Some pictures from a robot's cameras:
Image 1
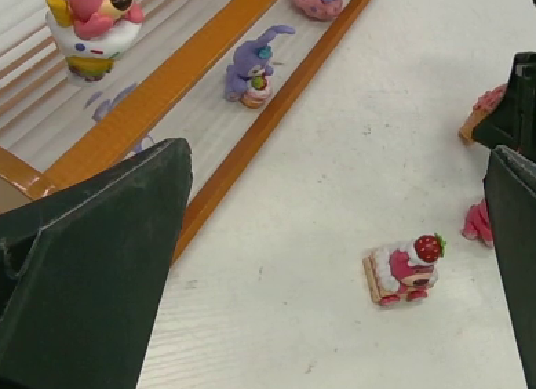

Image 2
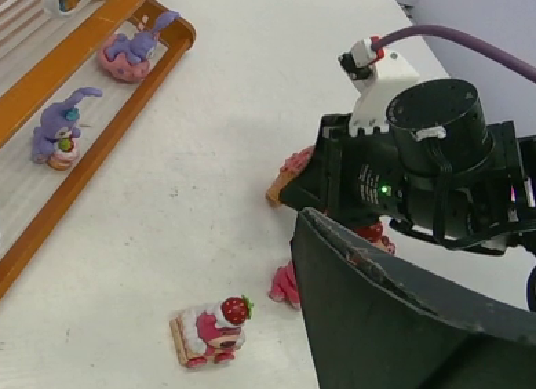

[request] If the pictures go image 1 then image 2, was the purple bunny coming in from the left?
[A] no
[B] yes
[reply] A
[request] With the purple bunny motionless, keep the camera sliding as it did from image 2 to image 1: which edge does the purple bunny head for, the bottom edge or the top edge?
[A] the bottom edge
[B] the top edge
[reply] B
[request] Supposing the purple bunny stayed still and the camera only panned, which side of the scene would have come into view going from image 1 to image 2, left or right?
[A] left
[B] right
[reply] B
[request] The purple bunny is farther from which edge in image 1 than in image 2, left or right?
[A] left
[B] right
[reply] A
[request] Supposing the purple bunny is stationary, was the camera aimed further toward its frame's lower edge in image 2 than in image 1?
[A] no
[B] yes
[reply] A
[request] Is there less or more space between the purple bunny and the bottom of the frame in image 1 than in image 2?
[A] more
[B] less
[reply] A
